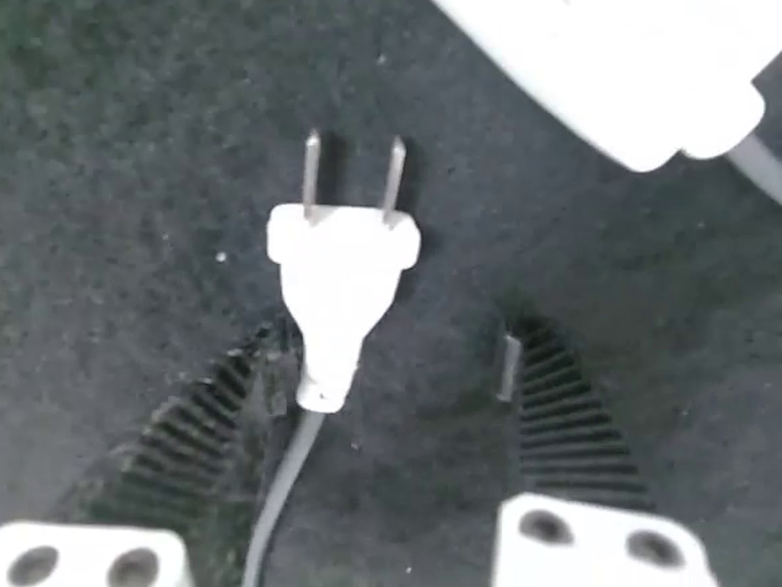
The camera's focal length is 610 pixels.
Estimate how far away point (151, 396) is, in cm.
12.0
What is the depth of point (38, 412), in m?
0.121
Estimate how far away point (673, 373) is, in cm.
12.0
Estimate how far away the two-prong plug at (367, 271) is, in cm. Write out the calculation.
Actual size ≈ 2.4 cm
Edge pixels: (280, 287), (415, 263)
Size in pixels = sqrt((415 - 280)^2 + (287 - 263)^2) = 137 px
Distance from the camera = focal length * actual size / size in pixels = 610 * 2.4 / 137 = 10.7 cm
